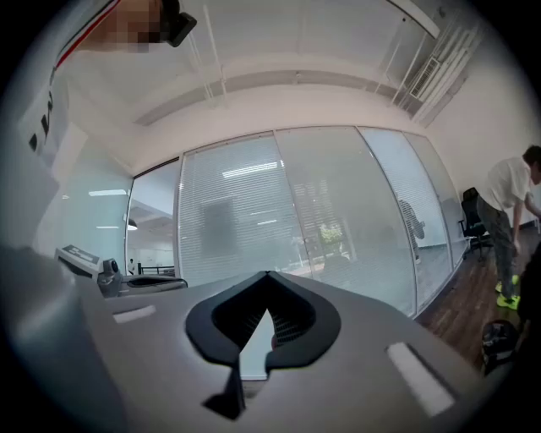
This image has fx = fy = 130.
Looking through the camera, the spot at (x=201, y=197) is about 91.3cm away.
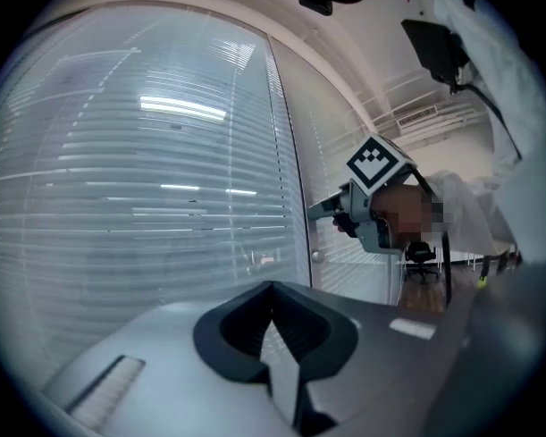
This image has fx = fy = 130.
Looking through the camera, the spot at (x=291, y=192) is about 27.2cm away.
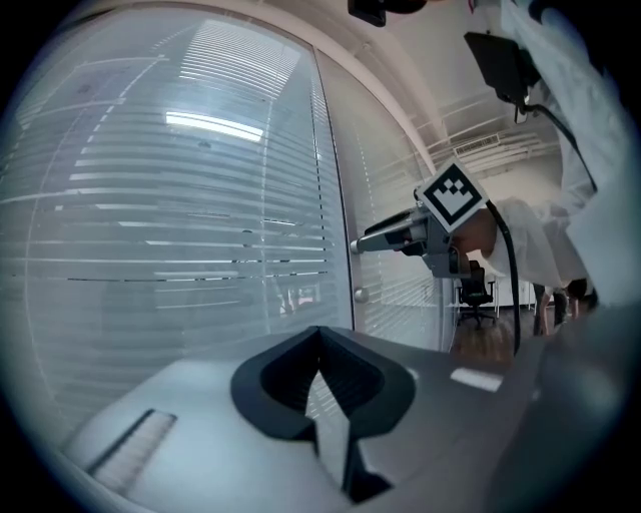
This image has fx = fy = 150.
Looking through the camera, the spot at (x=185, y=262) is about 13.0cm away.
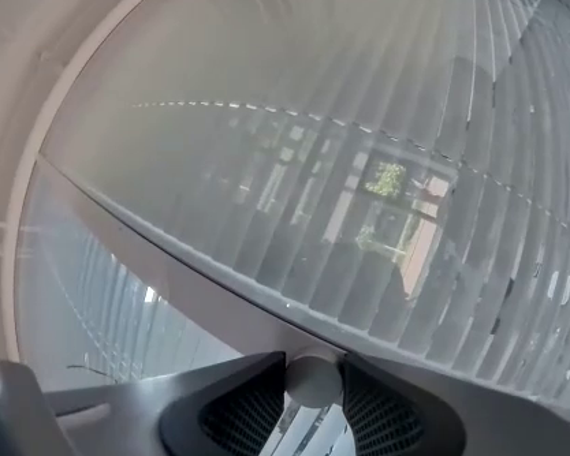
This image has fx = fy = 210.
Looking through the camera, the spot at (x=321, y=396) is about 8.4cm away.
